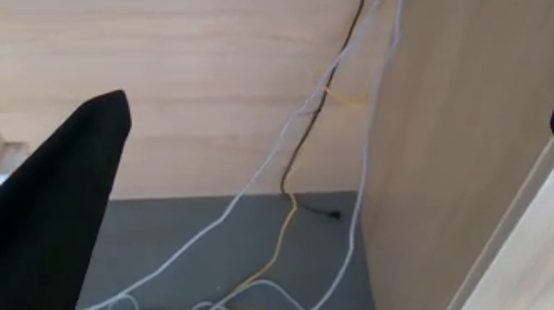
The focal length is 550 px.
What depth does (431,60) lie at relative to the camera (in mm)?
806

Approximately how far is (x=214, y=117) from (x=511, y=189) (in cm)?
70.8

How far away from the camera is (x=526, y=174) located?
0.543 metres

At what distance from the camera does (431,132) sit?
2.682 ft

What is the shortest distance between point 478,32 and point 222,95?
58.1 cm

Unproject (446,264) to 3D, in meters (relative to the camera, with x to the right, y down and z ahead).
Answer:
(0.235, 0.150, 0.774)

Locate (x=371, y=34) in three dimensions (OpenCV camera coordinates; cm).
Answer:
(17.0, -21.4, 98.9)

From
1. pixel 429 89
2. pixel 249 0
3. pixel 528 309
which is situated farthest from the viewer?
pixel 249 0

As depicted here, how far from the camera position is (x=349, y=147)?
4.070ft

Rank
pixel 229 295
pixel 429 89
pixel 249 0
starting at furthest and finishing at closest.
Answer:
pixel 229 295 → pixel 249 0 → pixel 429 89

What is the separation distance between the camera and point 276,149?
124.1 cm

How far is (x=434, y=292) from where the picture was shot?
32.56 inches

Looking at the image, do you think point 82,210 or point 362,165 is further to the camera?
point 362,165

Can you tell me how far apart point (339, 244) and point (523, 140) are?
782mm

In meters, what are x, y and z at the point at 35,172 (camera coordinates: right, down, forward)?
(-0.043, 0.003, 0.104)

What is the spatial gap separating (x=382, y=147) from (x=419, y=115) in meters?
0.230

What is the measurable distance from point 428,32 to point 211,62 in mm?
417

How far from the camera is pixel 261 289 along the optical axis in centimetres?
123.2

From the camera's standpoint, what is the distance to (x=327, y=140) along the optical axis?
3.999 feet

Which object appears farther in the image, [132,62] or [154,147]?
[154,147]

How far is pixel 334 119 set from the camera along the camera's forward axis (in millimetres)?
1164

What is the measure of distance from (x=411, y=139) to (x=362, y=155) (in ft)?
1.144

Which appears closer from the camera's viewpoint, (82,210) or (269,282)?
(82,210)
